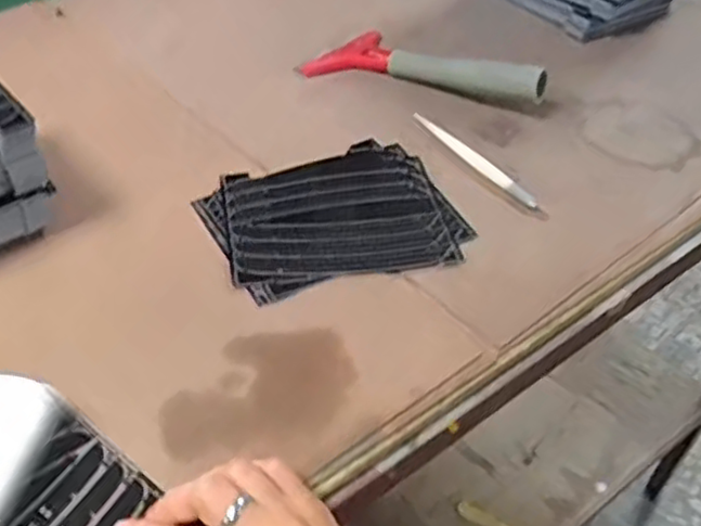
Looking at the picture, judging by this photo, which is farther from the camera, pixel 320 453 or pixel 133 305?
pixel 133 305

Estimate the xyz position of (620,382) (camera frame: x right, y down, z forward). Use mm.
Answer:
(365, 163, 1046)

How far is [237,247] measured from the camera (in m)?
0.519

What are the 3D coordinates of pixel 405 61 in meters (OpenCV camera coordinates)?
(0.048, -0.179, 0.672)

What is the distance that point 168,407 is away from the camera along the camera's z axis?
1.403 feet

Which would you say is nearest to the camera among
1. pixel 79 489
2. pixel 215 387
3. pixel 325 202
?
pixel 79 489

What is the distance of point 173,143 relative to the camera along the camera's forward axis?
0.604 metres

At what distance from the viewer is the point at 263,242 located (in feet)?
1.713

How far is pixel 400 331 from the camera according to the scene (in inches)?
18.60

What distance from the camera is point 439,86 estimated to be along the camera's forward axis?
25.92 inches

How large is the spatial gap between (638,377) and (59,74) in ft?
2.733

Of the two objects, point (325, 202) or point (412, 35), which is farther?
point (412, 35)

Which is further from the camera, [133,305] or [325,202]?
[325,202]

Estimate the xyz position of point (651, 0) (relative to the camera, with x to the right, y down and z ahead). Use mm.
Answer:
(271, -238, 708)

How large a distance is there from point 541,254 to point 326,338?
0.553 feet

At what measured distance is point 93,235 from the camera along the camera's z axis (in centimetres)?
52.8

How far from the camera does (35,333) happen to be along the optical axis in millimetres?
461

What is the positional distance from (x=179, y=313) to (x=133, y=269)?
5.4 cm

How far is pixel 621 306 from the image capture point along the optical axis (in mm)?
525

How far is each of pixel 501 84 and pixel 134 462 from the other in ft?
1.394

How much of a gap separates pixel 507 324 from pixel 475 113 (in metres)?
0.231

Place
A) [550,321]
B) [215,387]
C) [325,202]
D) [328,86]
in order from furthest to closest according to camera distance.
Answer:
1. [328,86]
2. [325,202]
3. [550,321]
4. [215,387]

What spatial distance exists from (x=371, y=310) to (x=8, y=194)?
0.848ft
